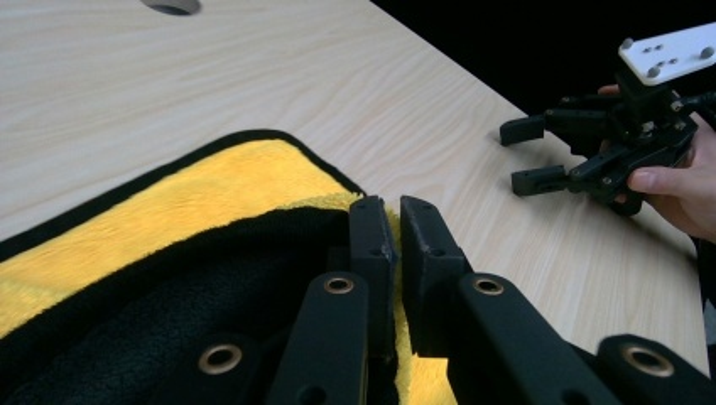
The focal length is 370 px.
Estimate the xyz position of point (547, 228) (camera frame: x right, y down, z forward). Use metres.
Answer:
(0.161, 0.023, 0.306)

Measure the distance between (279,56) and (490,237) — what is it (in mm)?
234

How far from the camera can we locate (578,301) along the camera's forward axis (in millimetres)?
264

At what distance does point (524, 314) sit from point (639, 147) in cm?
29.9

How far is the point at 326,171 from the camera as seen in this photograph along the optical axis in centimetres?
25.0

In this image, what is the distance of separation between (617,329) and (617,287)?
0.142 feet

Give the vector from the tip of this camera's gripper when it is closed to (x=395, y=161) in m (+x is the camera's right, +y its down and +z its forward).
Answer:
(0.021, -0.039, 0.176)

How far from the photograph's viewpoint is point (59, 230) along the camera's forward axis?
16.6cm

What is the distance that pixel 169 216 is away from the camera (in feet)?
0.617

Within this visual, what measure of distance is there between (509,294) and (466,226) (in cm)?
21.1

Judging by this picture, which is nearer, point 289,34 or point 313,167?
point 313,167

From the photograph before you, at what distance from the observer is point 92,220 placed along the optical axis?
174 mm

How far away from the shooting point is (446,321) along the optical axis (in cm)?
7.5

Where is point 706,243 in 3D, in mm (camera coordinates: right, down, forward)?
(349, 42, 362)

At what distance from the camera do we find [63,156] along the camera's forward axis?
191 mm

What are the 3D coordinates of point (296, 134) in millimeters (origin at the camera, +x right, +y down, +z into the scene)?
(-44, -49, 266)

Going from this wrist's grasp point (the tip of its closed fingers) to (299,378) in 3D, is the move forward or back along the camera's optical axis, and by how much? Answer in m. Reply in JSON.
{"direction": "back", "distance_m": 0.064}

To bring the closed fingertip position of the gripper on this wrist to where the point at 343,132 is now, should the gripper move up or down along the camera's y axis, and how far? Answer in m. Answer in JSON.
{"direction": "up", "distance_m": 0.061}

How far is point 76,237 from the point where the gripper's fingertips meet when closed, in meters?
0.150

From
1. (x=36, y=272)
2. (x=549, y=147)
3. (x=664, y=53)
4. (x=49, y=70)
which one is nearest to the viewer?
(x=36, y=272)

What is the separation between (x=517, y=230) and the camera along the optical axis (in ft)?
0.950

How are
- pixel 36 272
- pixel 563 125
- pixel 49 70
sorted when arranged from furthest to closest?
1. pixel 563 125
2. pixel 49 70
3. pixel 36 272

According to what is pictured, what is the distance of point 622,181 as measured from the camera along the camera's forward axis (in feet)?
0.904

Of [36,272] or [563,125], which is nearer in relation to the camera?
[36,272]

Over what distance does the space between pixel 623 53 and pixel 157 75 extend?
0.337 metres

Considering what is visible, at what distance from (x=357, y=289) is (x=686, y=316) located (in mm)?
363
